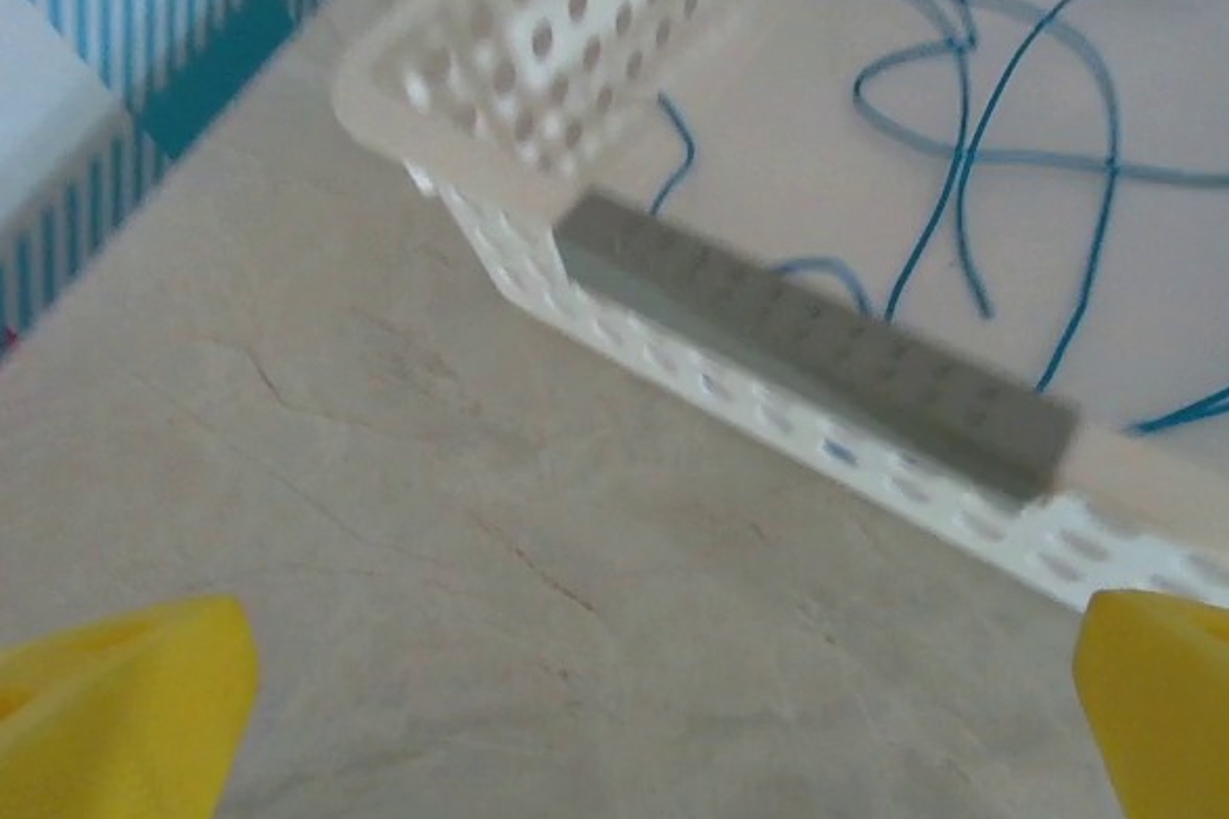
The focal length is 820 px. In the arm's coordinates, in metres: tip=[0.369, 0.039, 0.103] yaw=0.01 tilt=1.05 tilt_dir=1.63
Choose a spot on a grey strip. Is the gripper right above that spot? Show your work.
Grey strip: pixel (816, 349)
Going straight down, the gripper lands at: (702, 743)
Gap right in the image: about 0.021 m
Gap up in the image: about 0.037 m
Image right, in the arm's axes = (cos(yaw), sin(yaw)) = (cos(0.01), sin(0.01)) = (1.000, 0.010)
Image up, in the arm's axes = (-sin(yaw), cos(yaw)) = (-0.010, 1.000)
Move = gap right * image right + gap up * image up = 0.021 * (1.000, 0.010) + 0.037 * (-0.010, 1.000) = (0.021, 0.037) m
New position = tip + move = (0.369, 0.039) + (0.021, 0.037) = (0.390, 0.076) m
Distance to move = sqrt(0.021^2 + 0.037^2) = 0.043 m
Lined up (within 0.02 m)? 0.043 >= 0.02, so no
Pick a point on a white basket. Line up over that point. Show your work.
White basket: pixel (450, 76)
Going straight down, the gripper lands at: (702, 743)
Gap right in the image: about -0.046 m
Gap up in the image: about 0.121 m
Image right, in the arm's axes = (cos(yaw), sin(yaw)) = (cos(0.01), sin(0.01)) = (1.000, 0.010)
Image up, in the arm's axes = (-sin(yaw), cos(yaw)) = (-0.010, 1.000)
Move = gap right * image right + gap up * image up = -0.046 * (1.000, 0.010) + 0.121 * (-0.010, 1.000) = (-0.047, 0.121) m
New position = tip + move = (0.369, 0.039) + (-0.047, 0.121) = (0.322, 0.160) m
Distance to move = sqrt((-0.047)^2 + 0.121^2) = 0.130 m
Lined up before moving (within 0.02 m)? 0.130 >= 0.02, so no
